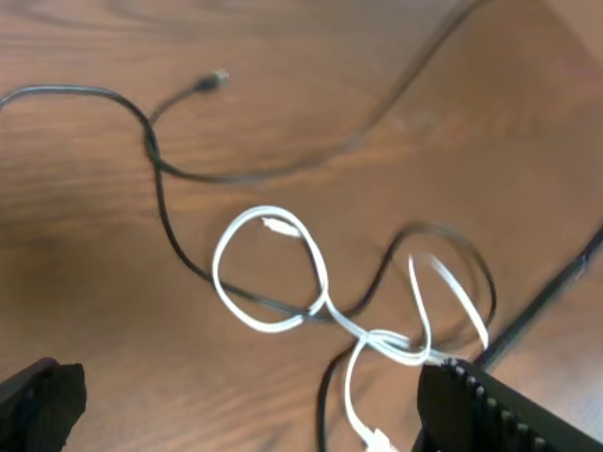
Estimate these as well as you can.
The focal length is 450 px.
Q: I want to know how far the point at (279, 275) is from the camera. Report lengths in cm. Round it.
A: 38 cm
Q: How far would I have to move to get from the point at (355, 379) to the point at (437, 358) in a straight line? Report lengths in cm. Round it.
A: 9 cm
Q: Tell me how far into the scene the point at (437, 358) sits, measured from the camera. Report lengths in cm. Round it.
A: 40 cm
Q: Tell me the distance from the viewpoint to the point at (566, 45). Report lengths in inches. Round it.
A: 33 in
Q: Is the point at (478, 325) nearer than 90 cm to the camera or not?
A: yes
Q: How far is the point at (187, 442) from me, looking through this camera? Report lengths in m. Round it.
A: 0.29 m
